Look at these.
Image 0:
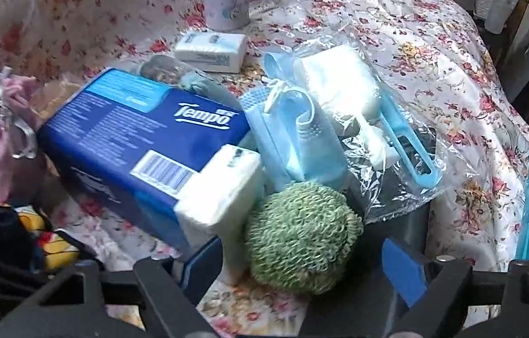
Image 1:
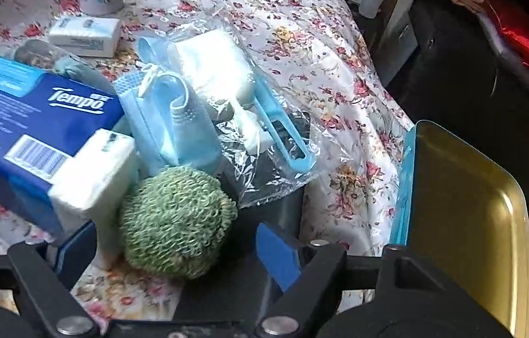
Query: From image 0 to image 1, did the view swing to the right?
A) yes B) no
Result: A
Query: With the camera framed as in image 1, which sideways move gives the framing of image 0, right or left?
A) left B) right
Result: A
